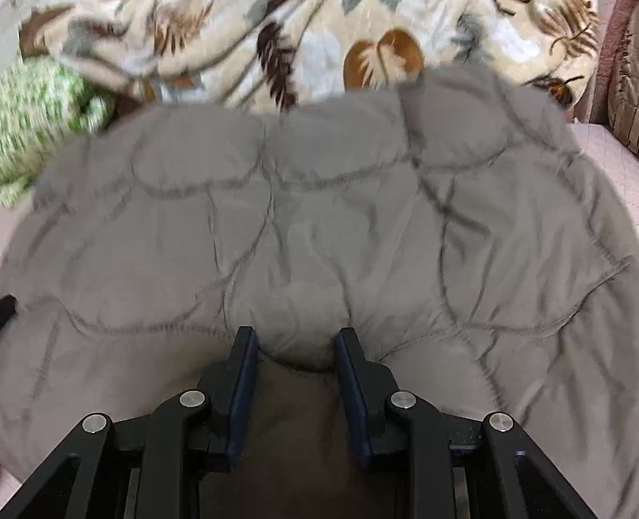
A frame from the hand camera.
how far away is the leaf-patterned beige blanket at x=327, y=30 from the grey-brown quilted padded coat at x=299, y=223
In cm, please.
It comes to 35.6 cm.

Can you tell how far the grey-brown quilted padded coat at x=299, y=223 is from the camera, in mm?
150 mm or so.

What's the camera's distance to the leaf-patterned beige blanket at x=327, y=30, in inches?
I'd say 14.2 in.

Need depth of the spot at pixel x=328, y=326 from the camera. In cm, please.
About 12.2 cm from the camera.

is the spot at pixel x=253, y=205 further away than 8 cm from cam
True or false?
True

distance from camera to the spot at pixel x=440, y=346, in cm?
11.3 cm, roughly.

